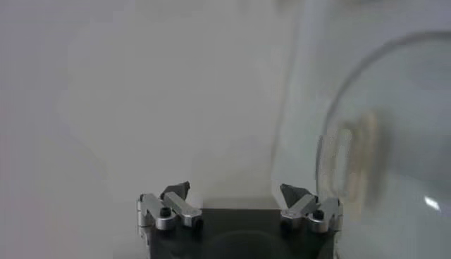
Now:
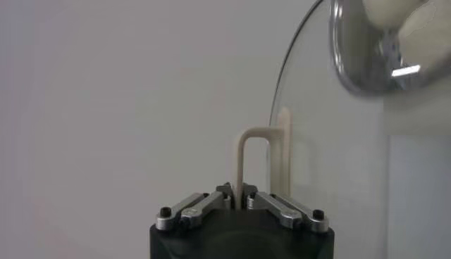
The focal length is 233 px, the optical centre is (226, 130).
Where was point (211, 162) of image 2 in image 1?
[128, 59]
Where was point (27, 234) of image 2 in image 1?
out of view
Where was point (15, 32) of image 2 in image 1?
out of view
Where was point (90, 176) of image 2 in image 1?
[14, 71]
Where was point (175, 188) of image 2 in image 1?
[97, 83]
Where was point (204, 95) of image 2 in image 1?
out of view
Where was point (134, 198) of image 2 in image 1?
[61, 91]
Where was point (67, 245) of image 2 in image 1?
[0, 135]
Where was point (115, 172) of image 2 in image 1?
[39, 67]
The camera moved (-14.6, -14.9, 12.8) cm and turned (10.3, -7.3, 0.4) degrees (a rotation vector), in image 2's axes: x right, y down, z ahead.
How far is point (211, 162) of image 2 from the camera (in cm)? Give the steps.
Same point in image 1: (128, 59)
Lens distortion: small
Without the rotation = (128, 59) rotated by (-10.3, 7.3, -0.4) degrees = (164, 105)
Disparity in y = 105 − 162 = -57 px
Pixels from centre = 105 − 130 = -25 px
Depth = (focal length × move down − pixels from centre × move ahead) / disparity = (233 × (-14.9) − (-25) × 12.8) / (-57) = (-3471.7 − (-320)) / (-57) = -3151.7 / (-57) = 55.3 cm
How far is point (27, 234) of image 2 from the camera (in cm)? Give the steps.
Same point in image 1: out of view, so can't triangulate
Depth by eye ≈ 58.0 cm
